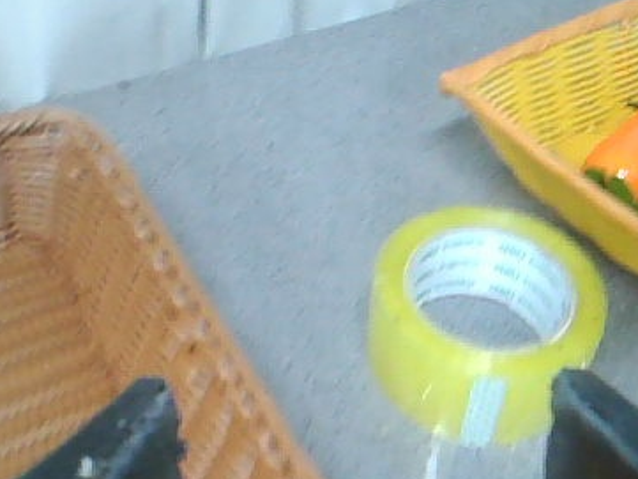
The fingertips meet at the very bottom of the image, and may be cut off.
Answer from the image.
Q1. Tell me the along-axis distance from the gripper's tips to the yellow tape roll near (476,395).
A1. 9.2 in from the fingertips.

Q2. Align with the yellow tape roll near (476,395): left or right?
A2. Going by the photo, right.

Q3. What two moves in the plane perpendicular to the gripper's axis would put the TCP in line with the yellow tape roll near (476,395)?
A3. Shift 2.1 in to the right and 5.2 in down.

